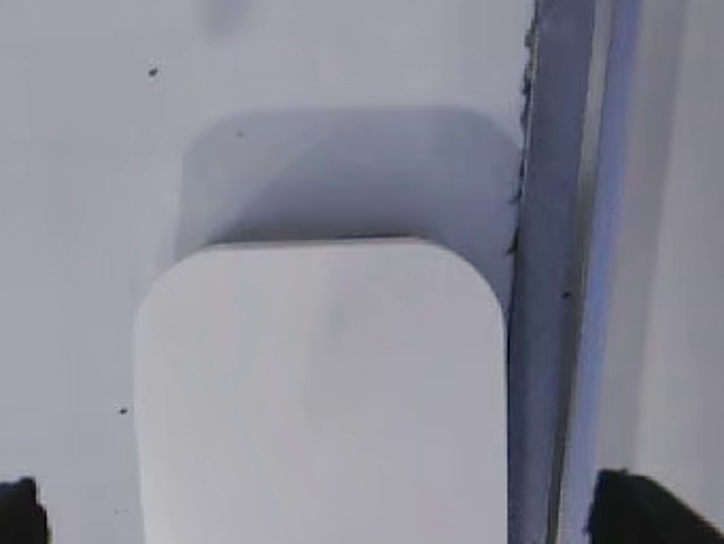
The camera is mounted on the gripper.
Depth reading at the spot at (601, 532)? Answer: approx. 11.3 cm
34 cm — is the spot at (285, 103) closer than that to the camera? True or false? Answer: true
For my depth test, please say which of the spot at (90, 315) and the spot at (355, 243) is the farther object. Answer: the spot at (90, 315)
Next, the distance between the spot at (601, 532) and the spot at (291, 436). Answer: approx. 6.2 cm
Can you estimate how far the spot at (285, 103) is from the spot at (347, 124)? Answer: approx. 1.1 cm
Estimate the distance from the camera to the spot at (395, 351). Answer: approx. 16.2 cm
